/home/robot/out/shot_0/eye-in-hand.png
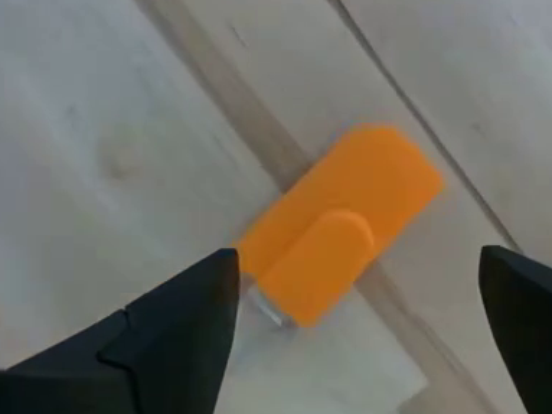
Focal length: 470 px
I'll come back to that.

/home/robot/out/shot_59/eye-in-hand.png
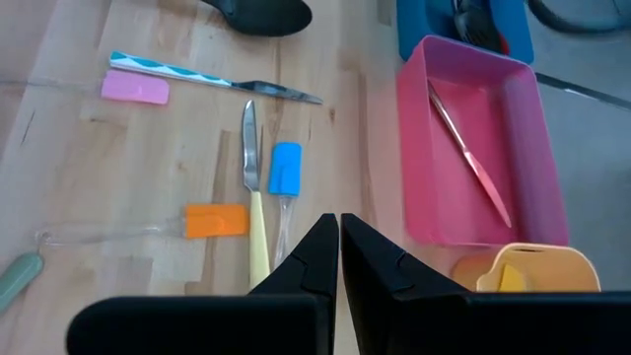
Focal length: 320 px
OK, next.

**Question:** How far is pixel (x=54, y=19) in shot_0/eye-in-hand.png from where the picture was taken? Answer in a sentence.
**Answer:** From the lens, pixel (x=54, y=19) in shot_0/eye-in-hand.png is about 13.8 centimetres away.

